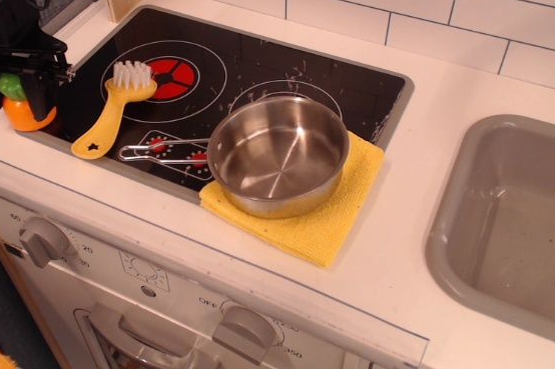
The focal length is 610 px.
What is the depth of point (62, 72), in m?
0.440
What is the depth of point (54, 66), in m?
0.443
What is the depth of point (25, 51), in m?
0.429
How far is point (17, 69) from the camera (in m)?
0.449
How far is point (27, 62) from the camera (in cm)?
44.7
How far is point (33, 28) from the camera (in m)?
0.447
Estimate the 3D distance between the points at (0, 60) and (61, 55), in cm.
5.2
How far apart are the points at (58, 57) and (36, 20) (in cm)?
4.4
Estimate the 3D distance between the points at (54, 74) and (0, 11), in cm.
5.7
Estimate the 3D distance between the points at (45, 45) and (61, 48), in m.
0.013
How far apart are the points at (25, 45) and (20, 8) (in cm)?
2.8
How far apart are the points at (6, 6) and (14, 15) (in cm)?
1.1
